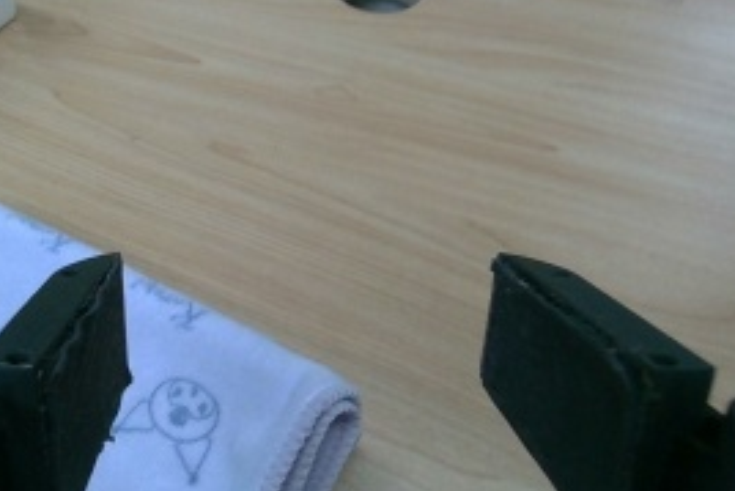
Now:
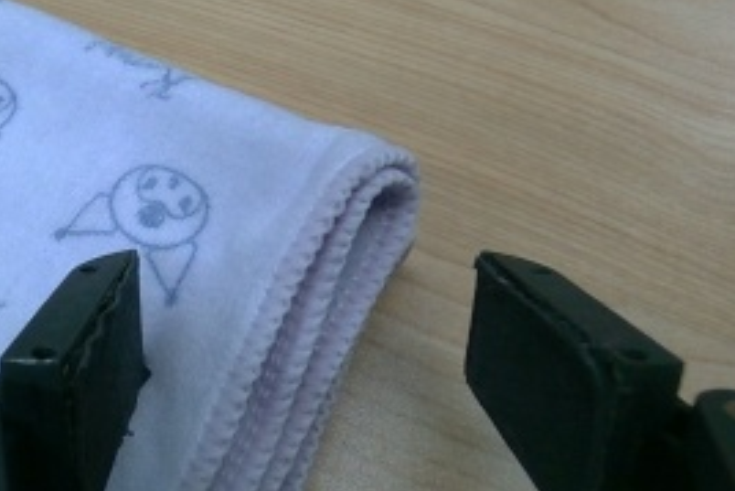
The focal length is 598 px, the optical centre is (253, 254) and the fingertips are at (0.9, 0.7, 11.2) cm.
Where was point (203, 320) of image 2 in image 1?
out of view
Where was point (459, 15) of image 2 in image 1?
[400, 240]
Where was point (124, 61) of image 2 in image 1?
[159, 298]
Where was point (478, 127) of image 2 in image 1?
[412, 334]
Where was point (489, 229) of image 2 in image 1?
[418, 416]
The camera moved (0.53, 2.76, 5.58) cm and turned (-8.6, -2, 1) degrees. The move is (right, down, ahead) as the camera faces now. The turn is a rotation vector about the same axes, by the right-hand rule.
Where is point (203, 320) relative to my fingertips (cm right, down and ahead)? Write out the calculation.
Match in image 1: out of view, so can't triangulate
Estimated depth ≈ 10.2 cm
Right of the camera = (x − centre x) × depth / focal length = (203 − 253) × 10.2 / 598 = -0.9 cm
Down from the camera = (y − centre y) × depth / focal length = (320 − 254) × 10.2 / 598 = 1.1 cm
Offset = (right, down, depth) − fingertips = (-0.9, 1.1, 10.2) − (0.9, 0.7, 11.2) = (-1.8, 0.4, -1.0) cm
If I closed now, would that point be between the fingertips? yes
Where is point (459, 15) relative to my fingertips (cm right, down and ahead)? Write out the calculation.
Match in image 1: (400, 240)
Lens distortion: small
Without the rotation = (400, 240) rotated by (8.6, 2, -1) degrees = (424, 146)
Parallax in y = 146 − 15 = 131 px
Pixels from centre = 146 − 254 = -108 px
Depth = (focal length × move down − pixels from centre × move ahead) / parallax = (598 × 2.76 − (-108) × 5.58) / 131 = (1650.48 − (-602.64)) / 131 = 2253.12 / 131 = 17.2 cm
Right of the camera = (x − centre x) × depth / focal length = (459 − 253) × 17.2 / 598 = 5.9 cm
Down from the camera = (y − centre y) × depth / focal length = (15 − 254) × 17.2 / 598 = -6.9 cm
Offset = (right, down, depth) − fingertips = (5.9, -6.9, 17.2) − (0.9, 0.7, 11.2) = (5.0, -7.6, 6.0) cm
If I closed now, would that point be between the fingertips? no
